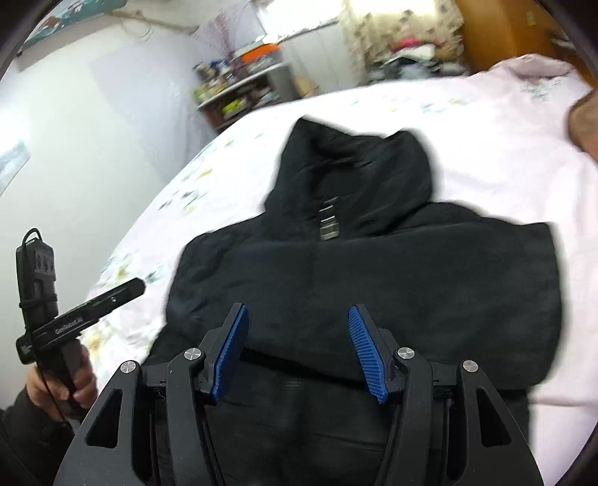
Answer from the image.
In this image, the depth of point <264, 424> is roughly 0.161 meters.
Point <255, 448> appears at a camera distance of 0.144 meters.
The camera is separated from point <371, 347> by 0.083 meters.
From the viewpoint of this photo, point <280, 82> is 1.364 meters away.
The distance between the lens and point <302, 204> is 0.326 meters.
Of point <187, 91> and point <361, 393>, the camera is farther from point <187, 91>.
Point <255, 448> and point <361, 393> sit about 0.107 meters from each other.
